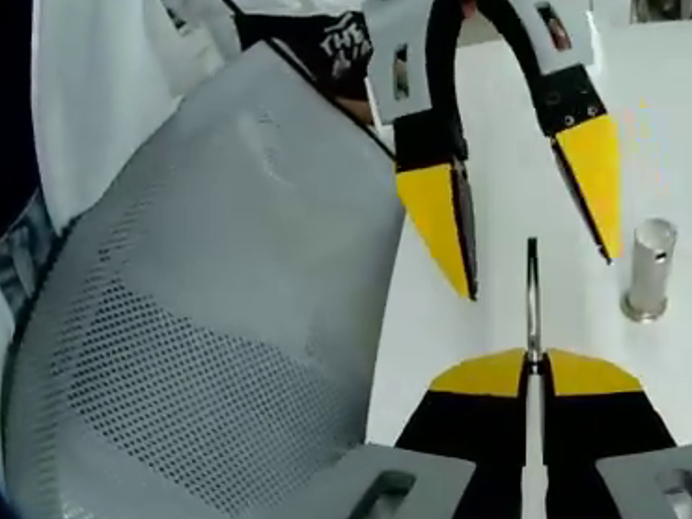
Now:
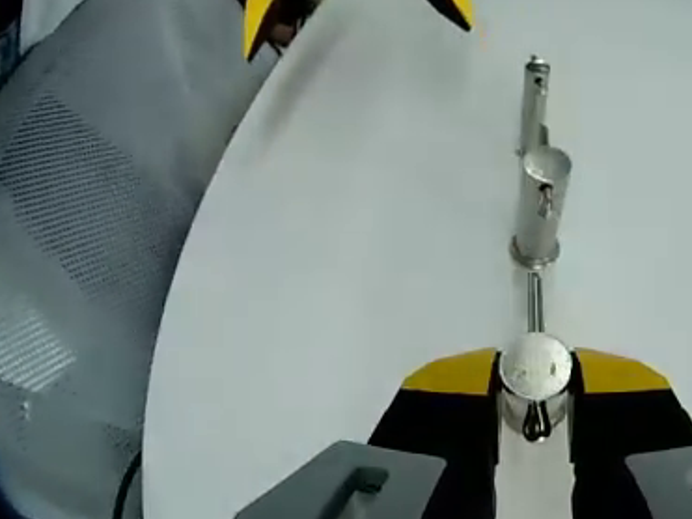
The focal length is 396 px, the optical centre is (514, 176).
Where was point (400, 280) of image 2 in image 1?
hidden
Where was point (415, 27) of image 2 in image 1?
hidden
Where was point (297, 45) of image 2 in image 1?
hidden
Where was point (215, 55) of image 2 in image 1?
[339, 188]
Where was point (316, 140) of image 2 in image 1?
[519, 314]
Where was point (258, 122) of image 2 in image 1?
[422, 281]
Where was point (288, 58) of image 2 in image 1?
hidden
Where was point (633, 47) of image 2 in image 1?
out of view
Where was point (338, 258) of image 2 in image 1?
hidden
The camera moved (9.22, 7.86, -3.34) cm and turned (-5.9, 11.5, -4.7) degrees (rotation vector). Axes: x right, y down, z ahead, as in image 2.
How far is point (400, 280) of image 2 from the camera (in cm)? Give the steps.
Match in image 1: hidden, so can't triangulate
Estimated depth ≈ 18.4 cm
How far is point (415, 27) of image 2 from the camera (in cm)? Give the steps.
Match in image 1: hidden, so can't triangulate
Estimated depth ≈ 36.6 cm
